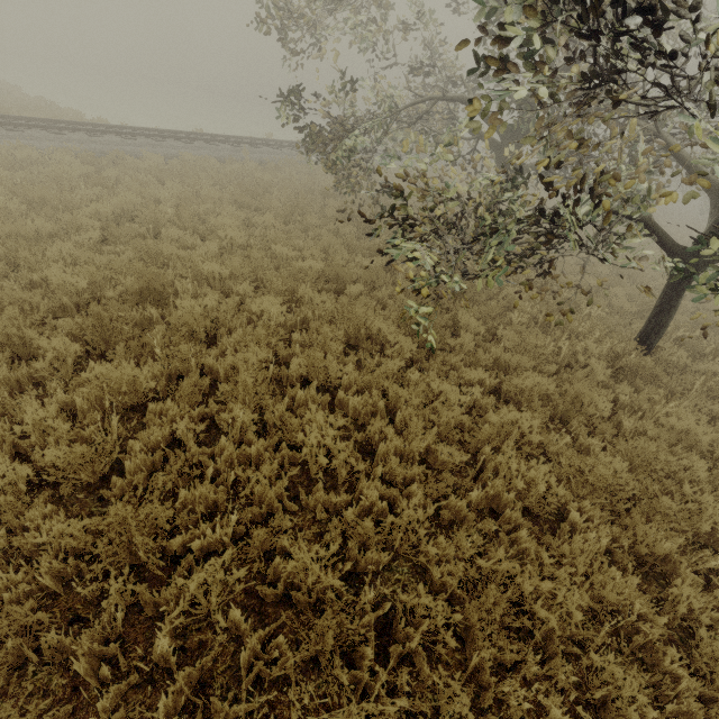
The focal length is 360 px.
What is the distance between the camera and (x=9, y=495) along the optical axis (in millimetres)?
3312

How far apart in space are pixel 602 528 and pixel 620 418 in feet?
8.62

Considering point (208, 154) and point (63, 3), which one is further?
point (63, 3)

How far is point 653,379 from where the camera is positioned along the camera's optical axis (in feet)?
21.7

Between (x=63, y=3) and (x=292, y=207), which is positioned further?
(x=63, y=3)

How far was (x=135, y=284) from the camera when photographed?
5891mm

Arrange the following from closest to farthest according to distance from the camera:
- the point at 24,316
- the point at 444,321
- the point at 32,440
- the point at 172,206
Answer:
the point at 32,440 → the point at 24,316 → the point at 444,321 → the point at 172,206

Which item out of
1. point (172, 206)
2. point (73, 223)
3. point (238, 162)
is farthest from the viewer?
point (238, 162)

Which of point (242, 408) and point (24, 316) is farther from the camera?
point (24, 316)

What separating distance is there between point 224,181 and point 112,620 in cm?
1381

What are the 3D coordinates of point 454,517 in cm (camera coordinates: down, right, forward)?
(178, 107, 406)

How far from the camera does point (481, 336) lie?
281 inches

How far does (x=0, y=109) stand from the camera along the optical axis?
48.9 ft

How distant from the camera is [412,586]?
11.2 ft

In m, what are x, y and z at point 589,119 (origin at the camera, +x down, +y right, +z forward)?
(-2.21, 2.12, 3.31)

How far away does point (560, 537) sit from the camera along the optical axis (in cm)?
392

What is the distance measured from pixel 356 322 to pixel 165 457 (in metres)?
3.57

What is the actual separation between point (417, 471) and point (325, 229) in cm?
789

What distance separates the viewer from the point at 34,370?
4531 mm

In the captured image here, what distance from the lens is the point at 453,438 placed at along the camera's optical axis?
4.99 metres
